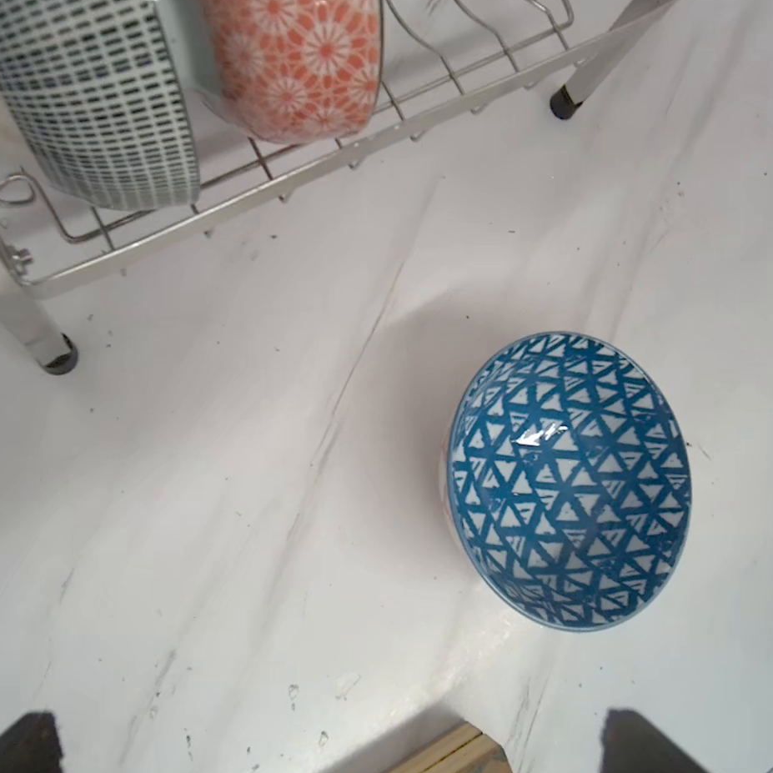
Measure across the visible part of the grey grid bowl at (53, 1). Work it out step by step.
Actual size ~ 4.3 cm
Opposite edges: (4, 98), (159, 21)
Size in pixels = sqrt((159 - 4)**2 + (98 - 21)**2) = 173 px
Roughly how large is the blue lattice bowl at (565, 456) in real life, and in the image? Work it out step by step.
Actual size ~ 10.7 cm
Opposite edges: (448, 500), (686, 463)
Size in pixels = sqrt((686 - 448)**2 + (500 - 463)**2) = 241 px
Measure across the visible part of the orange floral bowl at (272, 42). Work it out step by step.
Actual size ~ 4.8 cm
Opposite edges: (213, 42), (381, 42)
Size in pixels = 381 - 213 = 168 px
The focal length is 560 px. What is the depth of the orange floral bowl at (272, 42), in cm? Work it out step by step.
Depth = focal length * actual size / size in pixels = 560 * 4.8 / 168 = 16.0 cm
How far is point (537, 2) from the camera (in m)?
0.333
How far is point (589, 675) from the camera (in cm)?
28.6
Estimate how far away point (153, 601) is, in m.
0.239
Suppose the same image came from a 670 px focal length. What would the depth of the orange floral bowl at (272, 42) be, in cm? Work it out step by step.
Depth = focal length * actual size / size in pixels = 670 * 4.8 / 168 = 19.1 cm
